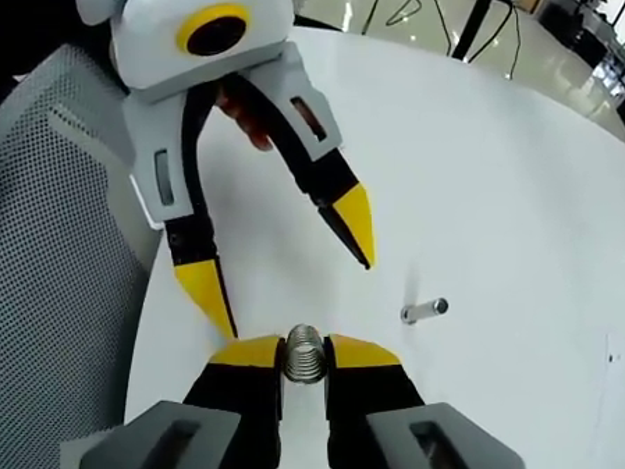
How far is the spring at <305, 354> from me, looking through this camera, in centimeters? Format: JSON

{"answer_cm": 10.8}

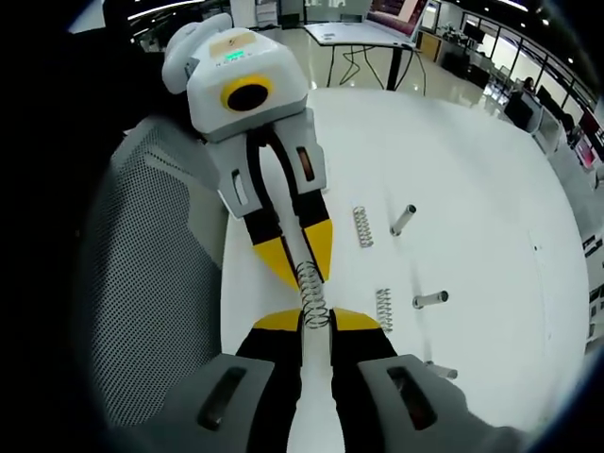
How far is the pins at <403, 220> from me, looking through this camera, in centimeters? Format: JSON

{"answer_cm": 21.3}

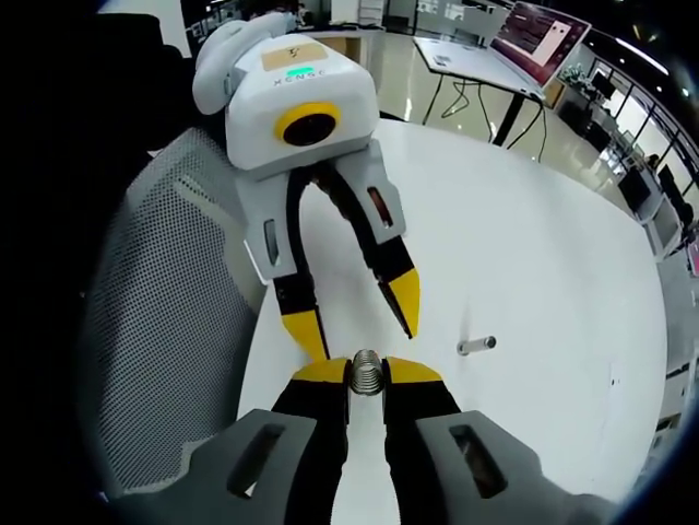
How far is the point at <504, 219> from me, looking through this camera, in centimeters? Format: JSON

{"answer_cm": 30.3}

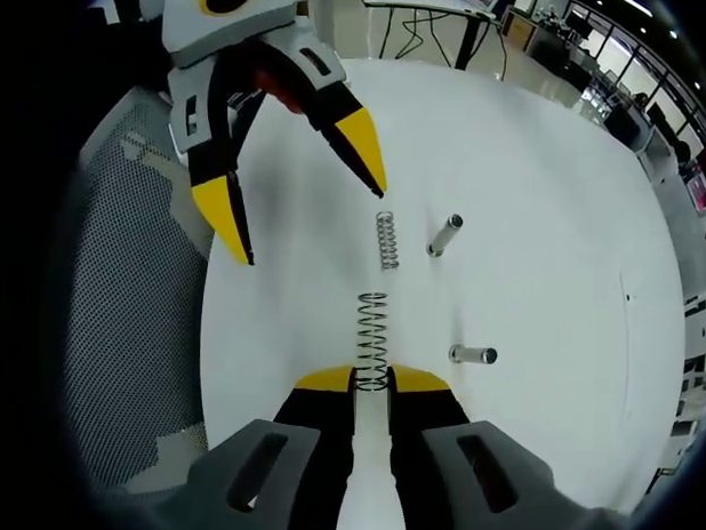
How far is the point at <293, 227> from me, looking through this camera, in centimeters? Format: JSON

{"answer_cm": 22.8}

